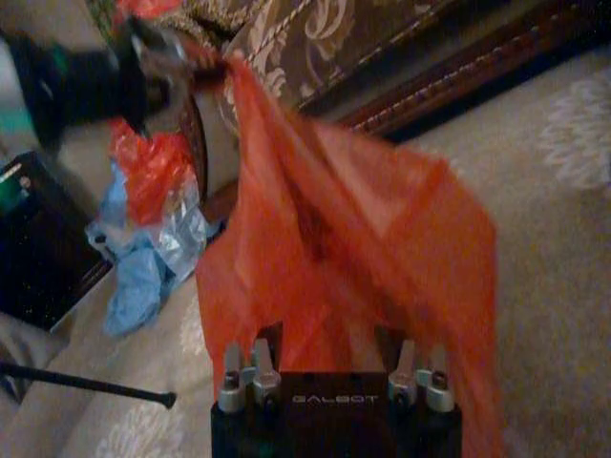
> what depth is the spot at <386, 91> at
[metres] A rough figure will do.
0.90 m.
> What is the depth value of the spot at <551, 323> (metres)? A rough figure will do.
0.47 m.
> What's the distance to the spot at <145, 282> from the camera position (metres)? A rough figure will do.
1.19 m.
> Which one is farther, camera-wise: the spot at <109, 348> or the spot at <55, 214>?
The spot at <55, 214>.
